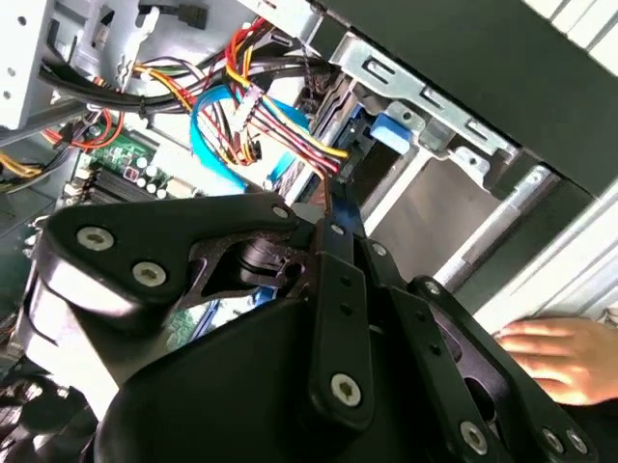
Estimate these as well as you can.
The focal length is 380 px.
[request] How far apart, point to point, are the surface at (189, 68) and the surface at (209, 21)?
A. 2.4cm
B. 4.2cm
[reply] B
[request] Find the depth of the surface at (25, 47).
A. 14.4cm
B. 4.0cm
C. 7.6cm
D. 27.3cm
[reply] A
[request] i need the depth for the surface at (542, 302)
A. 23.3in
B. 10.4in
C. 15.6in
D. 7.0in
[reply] C
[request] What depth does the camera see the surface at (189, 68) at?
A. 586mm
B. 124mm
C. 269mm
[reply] C
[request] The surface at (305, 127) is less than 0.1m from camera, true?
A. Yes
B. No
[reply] B
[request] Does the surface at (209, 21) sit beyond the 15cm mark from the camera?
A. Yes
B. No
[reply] A
